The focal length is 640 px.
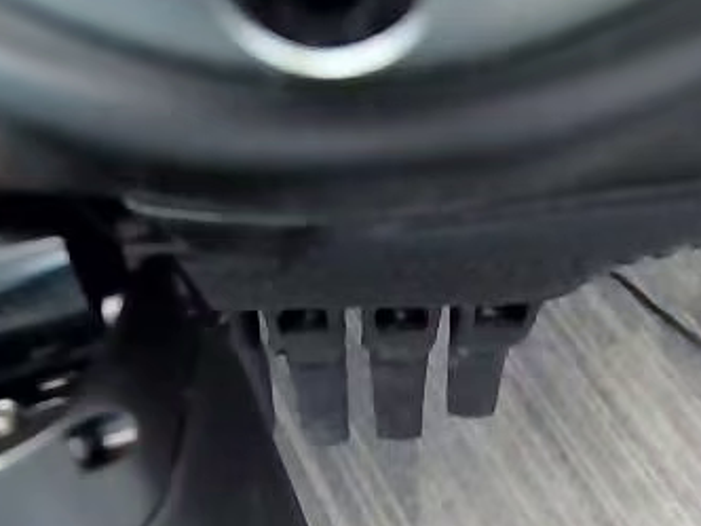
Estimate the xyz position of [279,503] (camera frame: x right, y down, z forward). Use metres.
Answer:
(-0.008, 0.028, 0.071)

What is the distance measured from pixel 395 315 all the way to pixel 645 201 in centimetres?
6.7

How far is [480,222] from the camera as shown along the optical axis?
0.063 meters

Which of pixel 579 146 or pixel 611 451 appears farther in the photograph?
pixel 611 451

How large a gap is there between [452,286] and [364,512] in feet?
1.974

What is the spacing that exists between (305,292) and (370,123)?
0.033 m

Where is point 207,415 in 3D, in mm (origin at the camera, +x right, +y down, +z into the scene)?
(-14, 15, 62)

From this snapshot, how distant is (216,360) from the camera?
0.221ft

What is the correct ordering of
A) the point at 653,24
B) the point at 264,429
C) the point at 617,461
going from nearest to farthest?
1. the point at 653,24
2. the point at 264,429
3. the point at 617,461

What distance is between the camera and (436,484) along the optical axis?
61.5 cm

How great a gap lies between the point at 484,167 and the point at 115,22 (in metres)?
0.030

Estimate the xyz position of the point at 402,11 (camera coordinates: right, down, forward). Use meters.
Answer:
(0.004, -0.018, 0.050)

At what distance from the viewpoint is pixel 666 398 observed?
589 millimetres

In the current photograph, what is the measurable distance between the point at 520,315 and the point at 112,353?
0.265ft

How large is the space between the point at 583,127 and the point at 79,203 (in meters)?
0.045

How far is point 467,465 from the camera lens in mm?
613

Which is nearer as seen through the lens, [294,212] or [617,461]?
[294,212]

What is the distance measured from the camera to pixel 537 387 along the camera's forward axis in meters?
0.623

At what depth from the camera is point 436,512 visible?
0.605 metres

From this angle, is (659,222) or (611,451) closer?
(659,222)

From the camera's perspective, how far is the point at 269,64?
0.167 ft

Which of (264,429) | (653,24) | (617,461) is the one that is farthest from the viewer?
(617,461)

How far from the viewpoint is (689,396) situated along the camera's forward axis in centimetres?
58.5
